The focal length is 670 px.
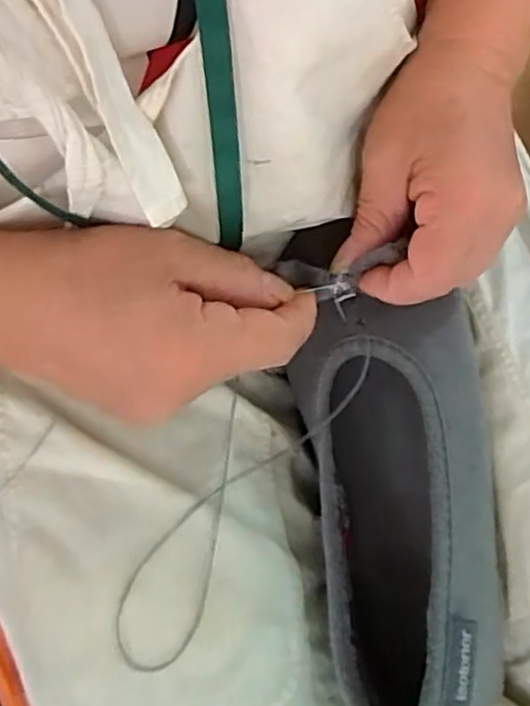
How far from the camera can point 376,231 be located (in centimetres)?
29.6

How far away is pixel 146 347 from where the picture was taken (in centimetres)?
26.0

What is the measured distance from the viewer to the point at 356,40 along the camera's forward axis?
0.22 meters

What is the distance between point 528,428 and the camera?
0.32 m

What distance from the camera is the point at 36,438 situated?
1.102 feet

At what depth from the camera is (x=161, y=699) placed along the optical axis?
0.31 metres

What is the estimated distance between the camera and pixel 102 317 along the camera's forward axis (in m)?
0.26

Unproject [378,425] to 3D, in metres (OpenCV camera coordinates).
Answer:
(0.059, 0.031, 0.344)

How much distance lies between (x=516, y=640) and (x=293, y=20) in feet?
0.95

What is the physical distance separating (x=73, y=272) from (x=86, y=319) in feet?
0.06

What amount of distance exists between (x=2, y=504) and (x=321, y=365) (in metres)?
0.15

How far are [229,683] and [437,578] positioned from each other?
0.09 m

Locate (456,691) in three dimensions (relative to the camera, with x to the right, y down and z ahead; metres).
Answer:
(0.077, 0.124, 0.288)

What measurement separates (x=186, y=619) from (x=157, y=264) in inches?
5.65

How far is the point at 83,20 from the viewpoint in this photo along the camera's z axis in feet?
0.59

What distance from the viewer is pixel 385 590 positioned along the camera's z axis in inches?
13.70

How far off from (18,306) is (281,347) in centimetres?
9.9

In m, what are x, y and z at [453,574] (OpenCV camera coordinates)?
(0.081, 0.086, 0.297)
